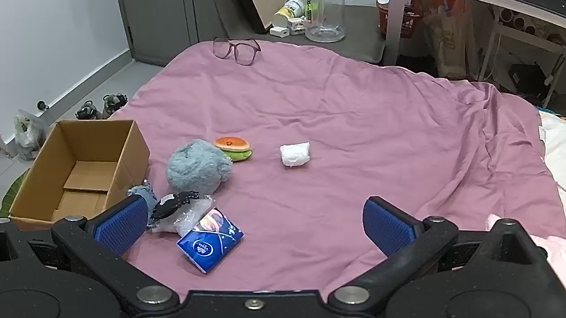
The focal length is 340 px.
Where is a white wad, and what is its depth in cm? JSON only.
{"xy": [295, 154], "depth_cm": 50.4}
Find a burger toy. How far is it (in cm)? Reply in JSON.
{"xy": [233, 147], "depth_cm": 53.3}
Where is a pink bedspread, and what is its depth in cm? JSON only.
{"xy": [357, 126], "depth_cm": 58.5}
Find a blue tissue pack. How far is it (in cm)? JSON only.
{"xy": [211, 239], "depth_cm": 40.0}
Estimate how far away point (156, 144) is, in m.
0.597
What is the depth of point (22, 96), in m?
1.278
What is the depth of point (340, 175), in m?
0.495
